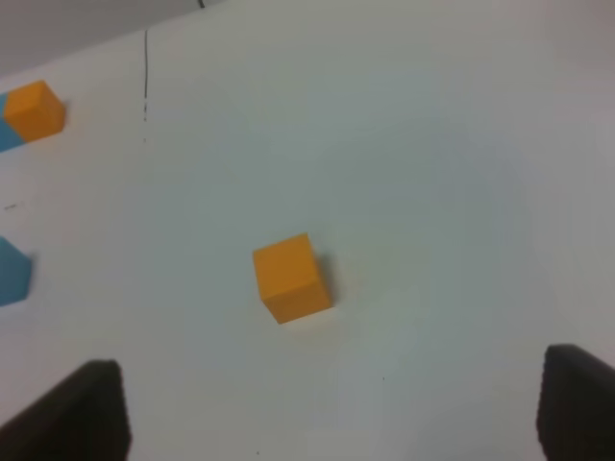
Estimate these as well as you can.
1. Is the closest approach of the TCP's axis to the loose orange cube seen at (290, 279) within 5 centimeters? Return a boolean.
false
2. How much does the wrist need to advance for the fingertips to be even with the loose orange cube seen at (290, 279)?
around 23.8 centimeters
